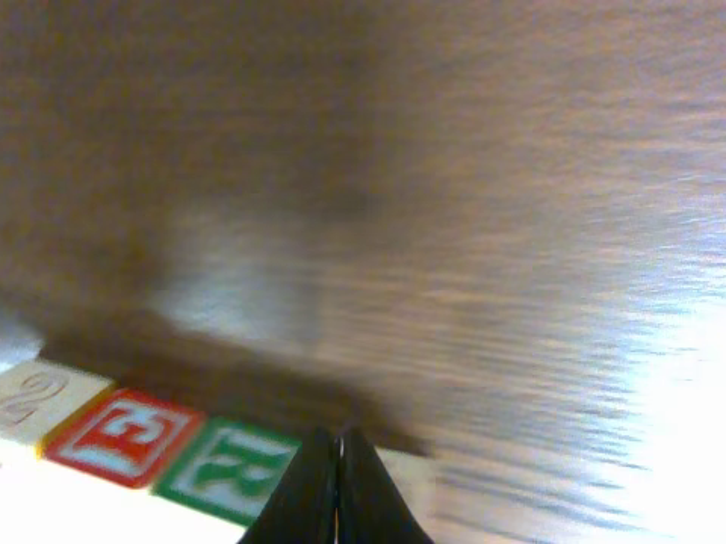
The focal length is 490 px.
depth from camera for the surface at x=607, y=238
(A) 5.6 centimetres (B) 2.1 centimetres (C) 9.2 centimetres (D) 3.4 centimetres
(C) 9.2 centimetres
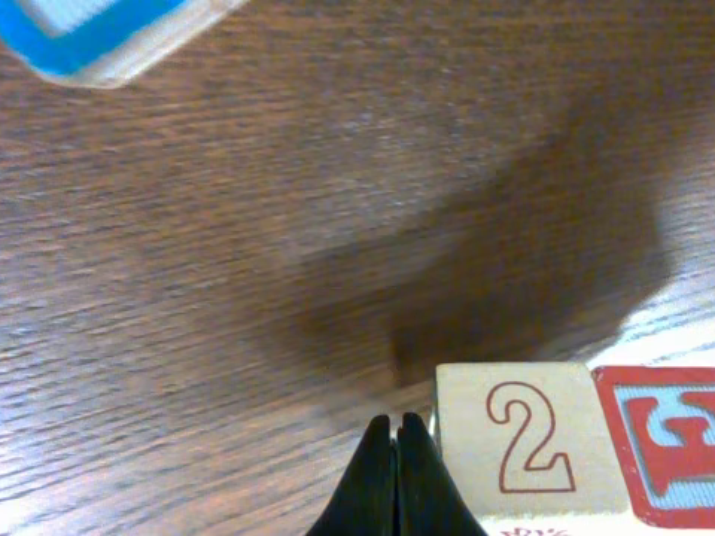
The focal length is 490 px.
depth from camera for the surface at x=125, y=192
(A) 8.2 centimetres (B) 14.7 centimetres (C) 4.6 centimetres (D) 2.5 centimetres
(A) 8.2 centimetres
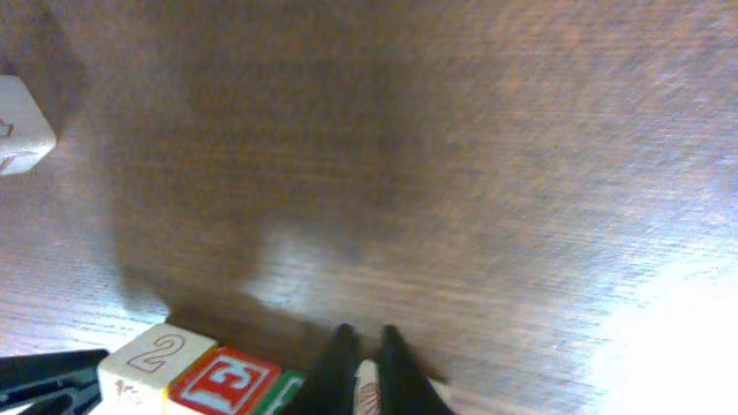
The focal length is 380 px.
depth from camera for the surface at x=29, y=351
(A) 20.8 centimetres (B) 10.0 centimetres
(A) 20.8 centimetres
